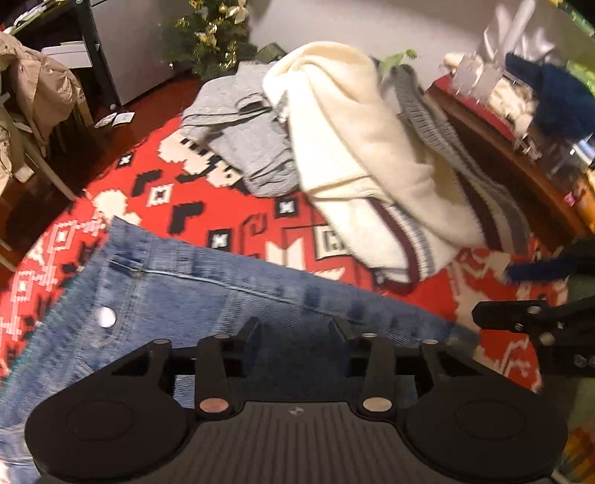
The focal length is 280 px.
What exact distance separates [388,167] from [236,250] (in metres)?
0.140

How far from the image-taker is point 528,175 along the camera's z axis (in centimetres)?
34.6

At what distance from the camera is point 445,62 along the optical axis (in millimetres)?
410

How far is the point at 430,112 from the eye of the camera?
180mm

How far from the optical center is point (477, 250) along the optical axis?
0.242 meters

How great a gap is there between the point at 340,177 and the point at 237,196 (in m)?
0.097

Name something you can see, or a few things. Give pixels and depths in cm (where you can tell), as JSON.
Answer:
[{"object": "grey garment", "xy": [242, 130], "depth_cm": 24.2}, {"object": "cream sweater", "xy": [353, 148], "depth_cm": 20.5}, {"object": "red patterned rug", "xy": [222, 208], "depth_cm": 24.3}, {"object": "beige coat", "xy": [33, 89]}]

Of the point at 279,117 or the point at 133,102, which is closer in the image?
the point at 279,117

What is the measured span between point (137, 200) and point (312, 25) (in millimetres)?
985

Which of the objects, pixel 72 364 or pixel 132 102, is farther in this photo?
pixel 132 102

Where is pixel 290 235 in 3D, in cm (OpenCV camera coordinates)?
(-0.6, -2.1, 23.6)

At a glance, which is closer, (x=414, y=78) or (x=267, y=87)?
(x=414, y=78)

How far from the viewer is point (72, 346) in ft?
0.552

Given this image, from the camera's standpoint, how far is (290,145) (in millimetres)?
231

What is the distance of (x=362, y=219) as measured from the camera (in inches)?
8.63

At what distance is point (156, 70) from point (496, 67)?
55.44 inches

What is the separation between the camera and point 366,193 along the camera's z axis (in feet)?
0.707

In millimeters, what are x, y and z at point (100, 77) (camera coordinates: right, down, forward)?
(-912, -845, 822)
